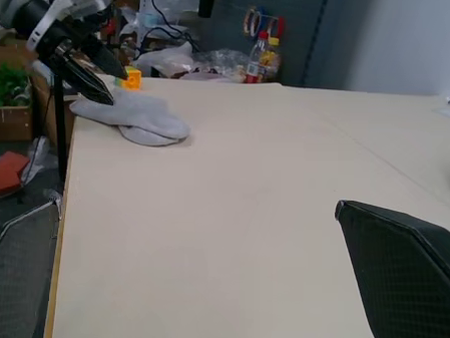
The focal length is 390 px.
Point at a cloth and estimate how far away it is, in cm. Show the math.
Location: (142, 117)
Edges: (76, 102), (189, 131)
Size in the image = sqrt((189 - 76)^2 + (131 - 102)^2) = 117 px
Actual size: about 14.8 cm
Depth = focal length * actual size / size in the image = 390 * 14.8 / 117 = 49.3 cm
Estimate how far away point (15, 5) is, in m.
0.41
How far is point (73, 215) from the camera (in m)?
0.32
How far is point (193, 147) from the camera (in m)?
0.46
